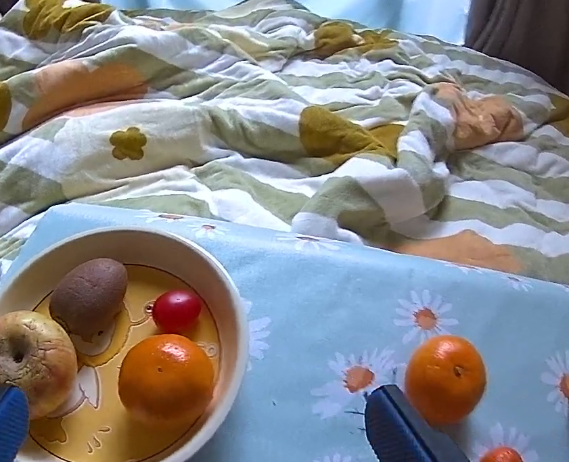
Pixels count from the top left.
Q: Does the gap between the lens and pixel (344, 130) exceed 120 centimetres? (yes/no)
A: No.
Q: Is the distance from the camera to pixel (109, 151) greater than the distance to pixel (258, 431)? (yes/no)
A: Yes.
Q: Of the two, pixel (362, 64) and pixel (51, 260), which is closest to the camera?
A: Pixel (51, 260).
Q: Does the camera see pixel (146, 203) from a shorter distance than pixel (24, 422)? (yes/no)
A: No.
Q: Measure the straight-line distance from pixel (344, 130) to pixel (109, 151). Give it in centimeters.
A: 40.5 centimetres.
